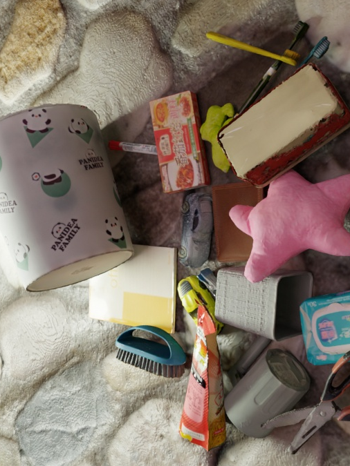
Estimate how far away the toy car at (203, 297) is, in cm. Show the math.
Endpoints: (181, 279), (220, 331)
Real span: about 10.4 cm
Span in pixels = sqrt((220 - 181)^2 + (331 - 279)^2) = 65 px
Focal length: about 630 px
Depth = focal length * real span / span in pixels = 630 * 10.4 / 65 = 100.8 cm
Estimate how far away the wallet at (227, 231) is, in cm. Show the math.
Endpoints: (238, 182), (243, 262)
Real span: about 12.2 cm
Span in pixels = sqrt((243 - 238)^2 + (262 - 182)^2) = 80 px
Depth = focal length * real span / span in pixels = 630 * 12.2 / 80 = 96.1 cm
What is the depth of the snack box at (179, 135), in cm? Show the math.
Endpoints: (170, 95), (186, 190)
Real span: about 15.4 cm
Span in pixels = sqrt((186 - 170)^2 + (190 - 95)^2) = 96 px
Depth = focal length * real span / span in pixels = 630 * 15.4 / 96 = 101.1 cm
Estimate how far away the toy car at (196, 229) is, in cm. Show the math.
Endpoints: (199, 190), (194, 268)
Real span: about 12.2 cm
Span in pixels = sqrt((199 - 194)^2 + (268 - 190)^2) = 78 px
Depth = focal length * real span / span in pixels = 630 * 12.2 / 78 = 98.5 cm
